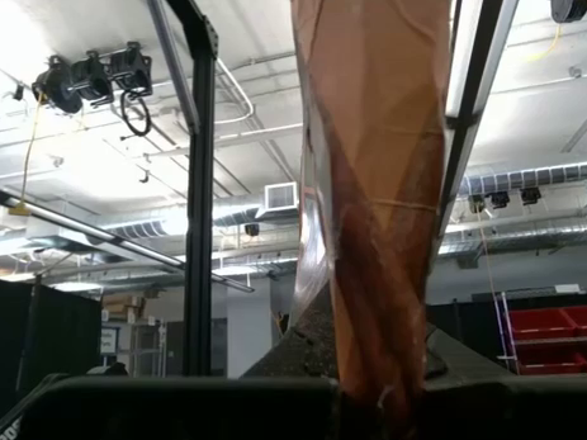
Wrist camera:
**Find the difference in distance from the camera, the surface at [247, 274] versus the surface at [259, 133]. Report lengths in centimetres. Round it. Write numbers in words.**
One hundred sixty-four centimetres

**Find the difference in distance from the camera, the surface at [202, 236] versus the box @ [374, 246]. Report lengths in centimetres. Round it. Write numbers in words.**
Sixty-five centimetres

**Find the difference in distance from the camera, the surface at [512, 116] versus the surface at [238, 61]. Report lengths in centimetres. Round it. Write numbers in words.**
Sixty centimetres

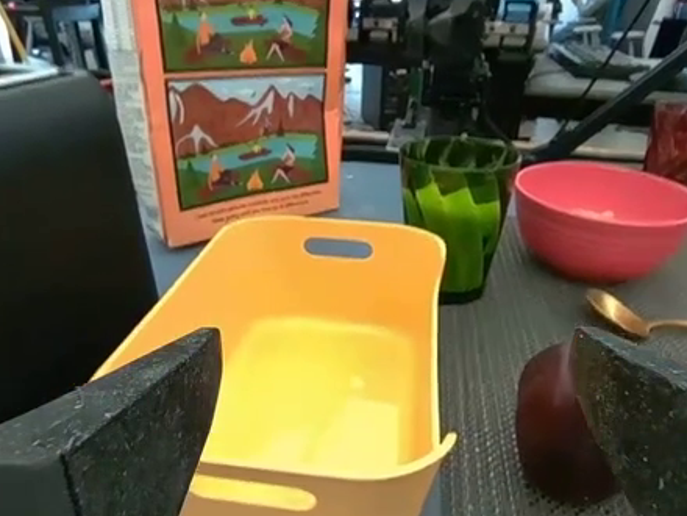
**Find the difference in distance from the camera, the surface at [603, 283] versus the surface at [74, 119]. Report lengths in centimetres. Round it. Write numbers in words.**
Seventeen centimetres

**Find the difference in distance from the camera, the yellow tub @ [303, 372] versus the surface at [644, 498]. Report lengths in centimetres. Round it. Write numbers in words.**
Twenty-five centimetres

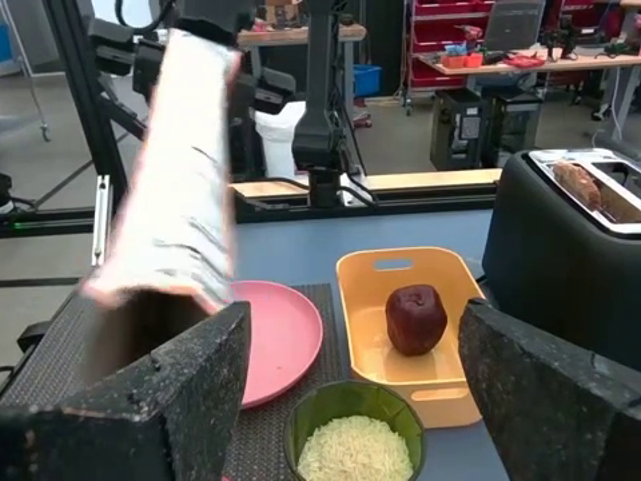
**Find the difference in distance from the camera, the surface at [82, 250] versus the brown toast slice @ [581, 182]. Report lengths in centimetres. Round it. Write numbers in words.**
One hundred ninety-six centimetres

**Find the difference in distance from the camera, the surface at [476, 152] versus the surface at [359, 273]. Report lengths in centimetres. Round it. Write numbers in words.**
Two hundred forty-four centimetres

